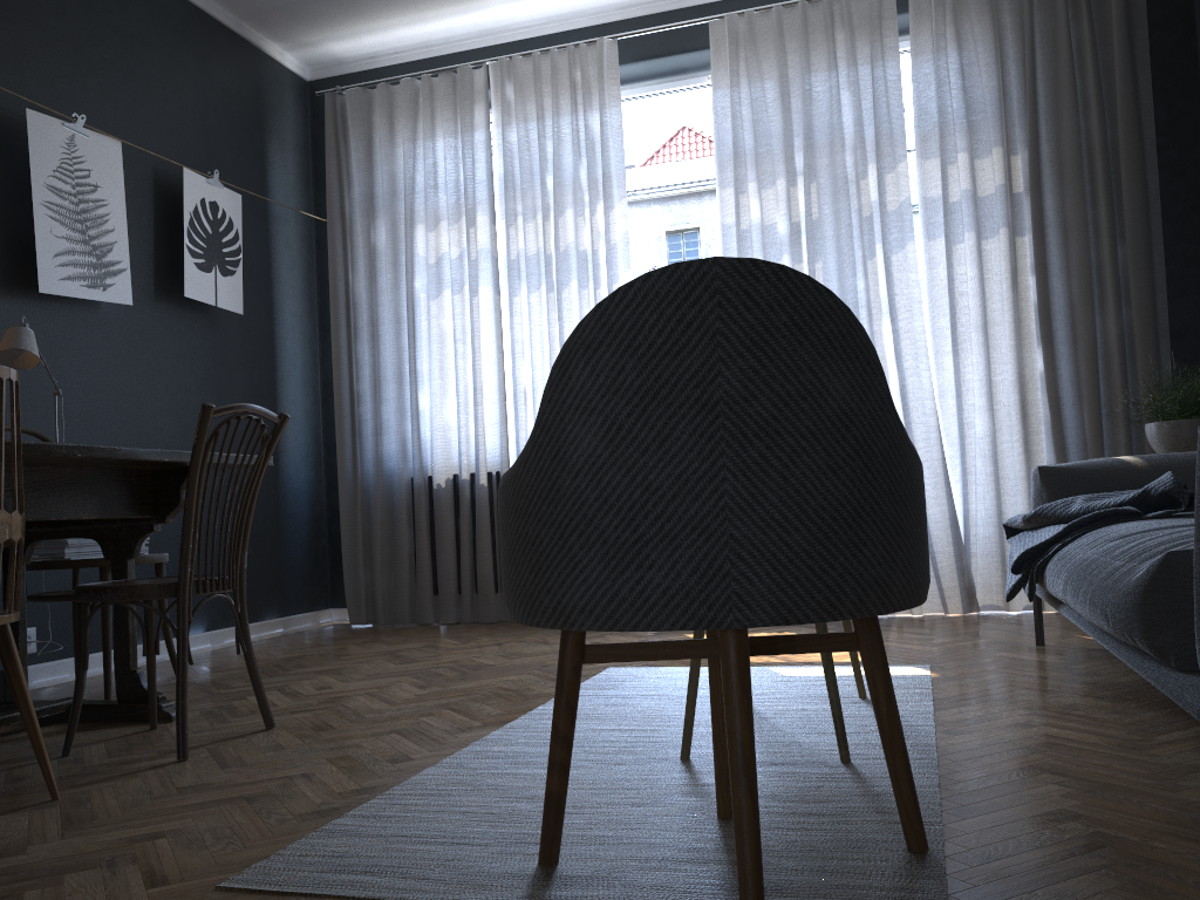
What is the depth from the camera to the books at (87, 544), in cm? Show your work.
Opposite edges: (35, 545), (148, 545)
True size across the view ≈ 38.0 cm
Apparent size = 148 - 35 = 113 px
Focal length ≈ 1040 px
Distance = focal length × true size / apparent size = 1040 × 38.0 / 113 = 349.7 cm
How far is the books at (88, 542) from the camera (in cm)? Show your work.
Opposite edges: (35, 546), (148, 542)
True size across the view ≈ 37.8 cm
Apparent size = √((148 - 35)² + (546 - 542)²) = 113 px
Distance = focal length × true size / apparent size = 1040 × 37.8 / 113 = 347.9 cm
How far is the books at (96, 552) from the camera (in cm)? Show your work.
Opposite edges: (33, 554), (153, 553)
True size across the view ≈ 39.9 cm
Apparent size = √((153 - 33)² + (554 - 553)²) = 120 px
Distance = focal length × true size / apparent size = 1040 × 39.9 / 120 = 345.8 cm
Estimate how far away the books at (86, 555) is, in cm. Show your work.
Opposite edges: (32, 557), (154, 553)
True size across the view ≈ 40.8 cm
Apparent size = √((154 - 32)² + (557 - 553)²) = 122 px
Distance = focal length × true size / apparent size = 1040 × 40.8 / 122 = 347.8 cm
